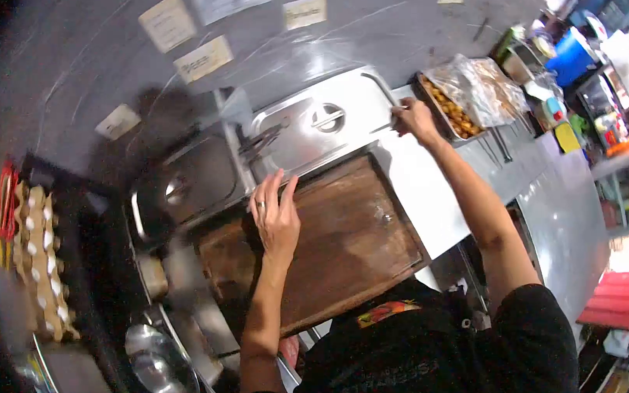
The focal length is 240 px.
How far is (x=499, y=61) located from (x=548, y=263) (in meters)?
0.737

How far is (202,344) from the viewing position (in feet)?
1.535

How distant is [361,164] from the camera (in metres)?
0.564

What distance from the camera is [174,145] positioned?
43.7 centimetres

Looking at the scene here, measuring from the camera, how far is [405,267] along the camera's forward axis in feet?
1.608

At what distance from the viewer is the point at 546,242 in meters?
0.501

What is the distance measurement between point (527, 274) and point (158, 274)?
753mm

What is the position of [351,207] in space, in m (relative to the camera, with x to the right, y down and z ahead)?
(0.085, 0.025, 0.546)

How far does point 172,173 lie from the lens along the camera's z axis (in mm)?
442

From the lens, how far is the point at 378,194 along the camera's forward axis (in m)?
0.535

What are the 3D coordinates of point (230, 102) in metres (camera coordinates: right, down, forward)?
(-0.166, -0.180, 0.419)

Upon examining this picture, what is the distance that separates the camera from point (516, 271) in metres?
0.200

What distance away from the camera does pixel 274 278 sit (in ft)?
1.265

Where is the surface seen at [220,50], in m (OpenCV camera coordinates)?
(-0.149, -0.221, 0.296)

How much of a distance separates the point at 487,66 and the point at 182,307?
1229mm

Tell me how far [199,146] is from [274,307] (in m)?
0.338
